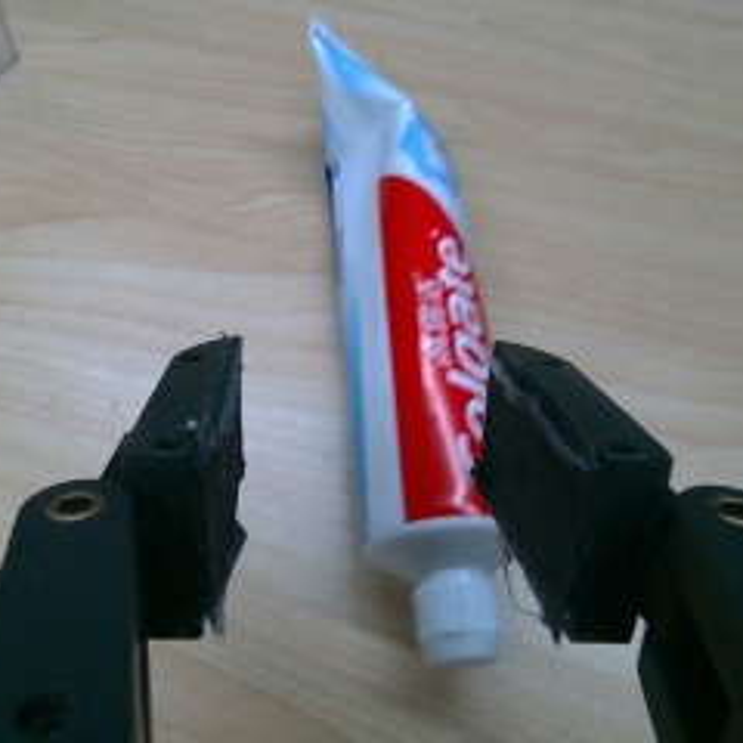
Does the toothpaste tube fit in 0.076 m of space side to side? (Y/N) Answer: Y
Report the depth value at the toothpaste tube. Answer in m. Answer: roughly 0.168 m
